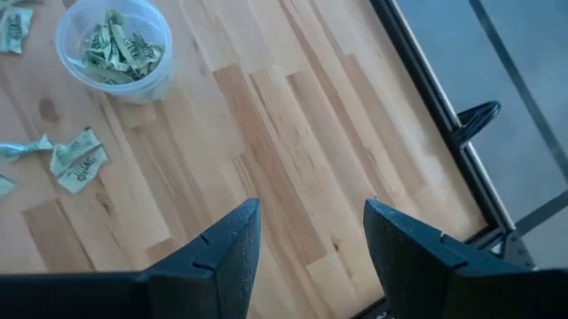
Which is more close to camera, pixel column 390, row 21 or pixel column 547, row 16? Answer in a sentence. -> Pixel column 390, row 21 is in front.
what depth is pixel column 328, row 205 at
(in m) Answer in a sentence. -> That's 0.397 m.
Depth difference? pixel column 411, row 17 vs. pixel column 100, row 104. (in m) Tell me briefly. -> Just about 1.159 m.
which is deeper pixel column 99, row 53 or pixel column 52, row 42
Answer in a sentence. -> Pixel column 52, row 42 is the more distant one.
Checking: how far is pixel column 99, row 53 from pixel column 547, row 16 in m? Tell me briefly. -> Estimated: 2.372 m.
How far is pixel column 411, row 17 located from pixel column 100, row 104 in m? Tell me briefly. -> Around 1.613 m.
